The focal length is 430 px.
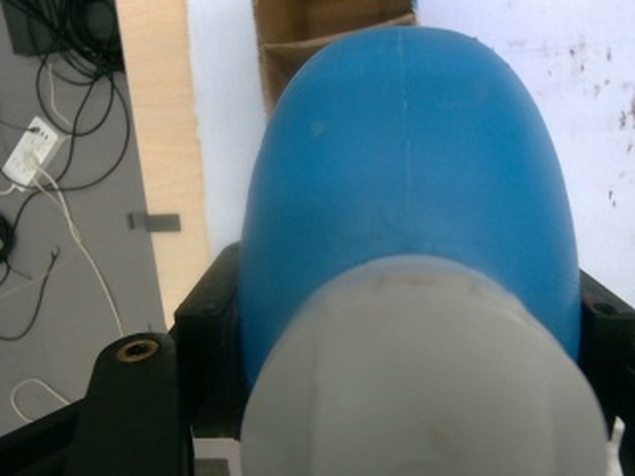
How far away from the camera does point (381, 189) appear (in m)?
0.081

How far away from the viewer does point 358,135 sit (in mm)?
84

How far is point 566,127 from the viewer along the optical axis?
39.1 cm

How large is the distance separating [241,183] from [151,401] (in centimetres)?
42.2

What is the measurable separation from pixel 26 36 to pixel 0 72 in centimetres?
14.6

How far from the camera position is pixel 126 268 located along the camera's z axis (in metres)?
1.309

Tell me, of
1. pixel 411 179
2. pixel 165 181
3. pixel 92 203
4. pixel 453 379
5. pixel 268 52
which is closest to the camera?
pixel 453 379

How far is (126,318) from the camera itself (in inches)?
52.96

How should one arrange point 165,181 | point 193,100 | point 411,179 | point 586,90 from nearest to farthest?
1. point 411,179
2. point 586,90
3. point 193,100
4. point 165,181

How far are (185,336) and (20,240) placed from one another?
1.550m

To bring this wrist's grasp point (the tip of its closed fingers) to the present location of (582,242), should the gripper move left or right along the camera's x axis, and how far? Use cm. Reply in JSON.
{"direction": "right", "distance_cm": 24.6}

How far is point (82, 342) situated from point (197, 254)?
1106 millimetres

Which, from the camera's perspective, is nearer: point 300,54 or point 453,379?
point 453,379

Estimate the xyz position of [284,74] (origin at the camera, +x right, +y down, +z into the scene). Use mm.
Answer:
(-22, -112, 298)

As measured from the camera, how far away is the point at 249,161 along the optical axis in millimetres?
469

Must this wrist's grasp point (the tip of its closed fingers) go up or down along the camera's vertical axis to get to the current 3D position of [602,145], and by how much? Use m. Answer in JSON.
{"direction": "up", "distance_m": 0.095}

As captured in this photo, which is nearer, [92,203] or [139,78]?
[139,78]

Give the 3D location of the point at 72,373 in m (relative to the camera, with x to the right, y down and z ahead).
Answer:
(-0.792, 0.441, 1.439)

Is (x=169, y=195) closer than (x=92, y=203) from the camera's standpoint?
Yes

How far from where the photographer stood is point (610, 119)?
0.382m

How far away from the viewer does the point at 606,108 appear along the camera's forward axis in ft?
1.248

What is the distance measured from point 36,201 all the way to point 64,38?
0.474m

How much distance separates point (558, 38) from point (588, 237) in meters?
0.189

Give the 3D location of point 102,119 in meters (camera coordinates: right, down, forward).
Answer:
(-0.589, -0.324, 1.215)

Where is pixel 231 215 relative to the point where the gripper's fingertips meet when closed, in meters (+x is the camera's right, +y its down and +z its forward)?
(-0.112, -0.033, 0.377)

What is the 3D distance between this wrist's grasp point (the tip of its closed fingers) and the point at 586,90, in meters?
0.383

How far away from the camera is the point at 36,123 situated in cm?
125.6
